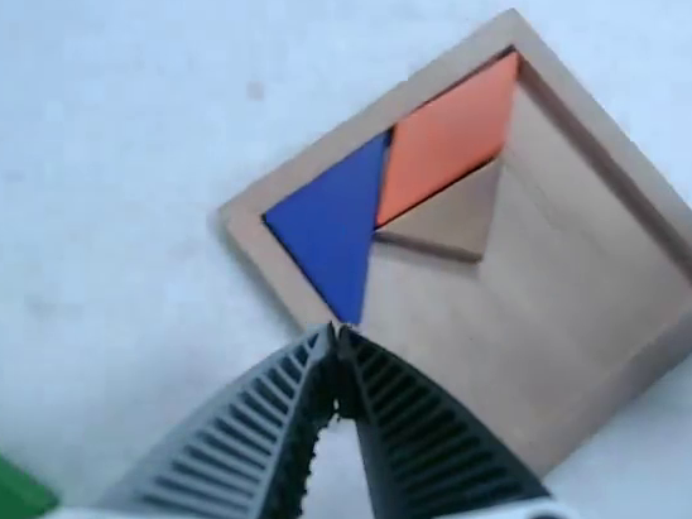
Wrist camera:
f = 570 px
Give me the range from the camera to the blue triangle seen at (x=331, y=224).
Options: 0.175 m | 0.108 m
0.175 m
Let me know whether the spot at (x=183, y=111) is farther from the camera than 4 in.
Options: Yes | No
Yes
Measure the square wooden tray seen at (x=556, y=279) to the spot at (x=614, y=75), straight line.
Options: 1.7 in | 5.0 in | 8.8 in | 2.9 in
2.9 in
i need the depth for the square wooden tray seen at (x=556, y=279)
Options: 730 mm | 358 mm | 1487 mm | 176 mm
176 mm
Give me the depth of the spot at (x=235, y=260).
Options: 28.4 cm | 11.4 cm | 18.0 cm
18.0 cm
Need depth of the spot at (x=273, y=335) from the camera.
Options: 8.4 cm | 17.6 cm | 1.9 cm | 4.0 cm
17.6 cm
